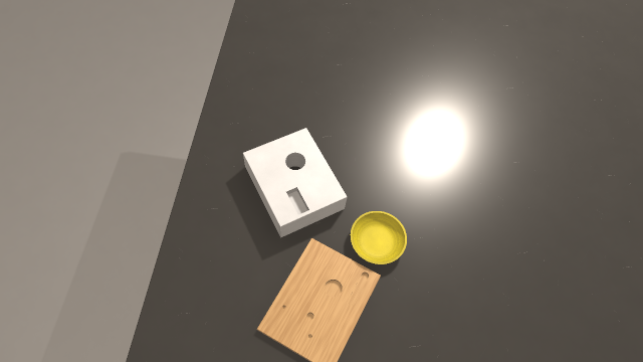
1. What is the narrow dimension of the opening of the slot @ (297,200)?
about 1.9 cm
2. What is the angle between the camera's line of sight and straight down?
about 28°
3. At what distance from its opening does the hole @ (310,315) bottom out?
about 0.5 cm
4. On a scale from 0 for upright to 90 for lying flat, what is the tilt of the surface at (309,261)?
about 90°
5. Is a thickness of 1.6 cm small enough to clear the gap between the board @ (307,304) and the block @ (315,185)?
yes
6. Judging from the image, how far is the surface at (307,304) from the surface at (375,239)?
about 14.7 cm
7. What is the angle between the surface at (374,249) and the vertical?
about 88°
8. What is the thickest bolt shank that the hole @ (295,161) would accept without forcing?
about 3.2 cm
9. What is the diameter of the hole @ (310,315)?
about 1.0 cm
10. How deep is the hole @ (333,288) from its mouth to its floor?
about 0.5 cm
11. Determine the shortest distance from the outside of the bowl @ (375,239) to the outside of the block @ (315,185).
about 3.0 cm
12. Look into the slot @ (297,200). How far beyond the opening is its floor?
about 1.3 cm
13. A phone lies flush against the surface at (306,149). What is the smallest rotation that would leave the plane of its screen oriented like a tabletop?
about 1°
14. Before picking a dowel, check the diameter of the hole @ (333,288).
about 2.6 cm
